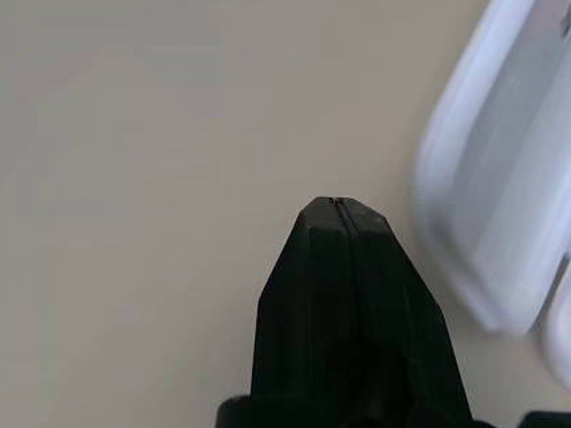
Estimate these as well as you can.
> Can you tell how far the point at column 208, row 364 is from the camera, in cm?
about 18.8cm
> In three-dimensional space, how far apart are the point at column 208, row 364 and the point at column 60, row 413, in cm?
about 6.5cm
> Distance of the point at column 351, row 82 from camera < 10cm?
no
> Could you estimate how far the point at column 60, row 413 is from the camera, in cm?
about 20.4cm
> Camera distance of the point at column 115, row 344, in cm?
about 20.7cm
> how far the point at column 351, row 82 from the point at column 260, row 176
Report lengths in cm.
about 5.3cm
